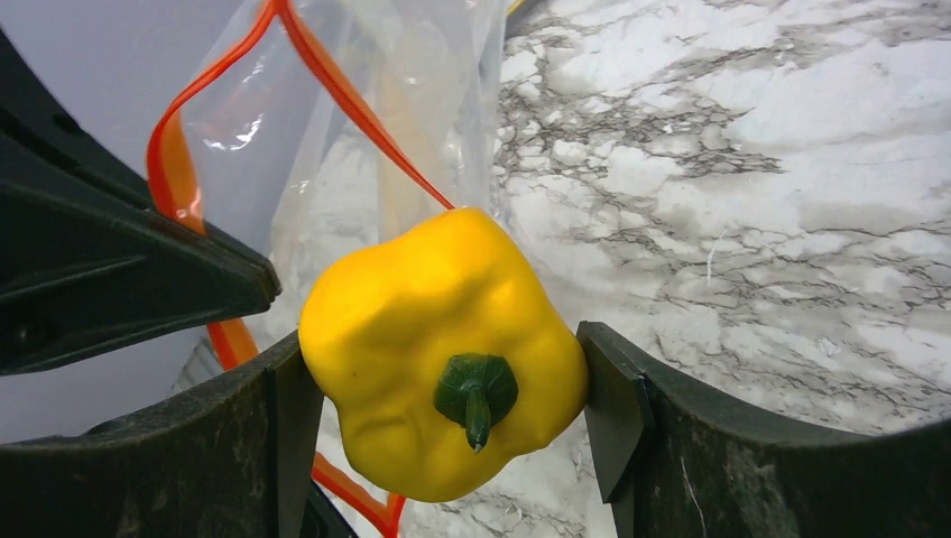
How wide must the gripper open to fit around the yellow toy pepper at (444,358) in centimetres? 5.7 cm
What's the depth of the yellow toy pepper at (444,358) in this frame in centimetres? 11.4 cm
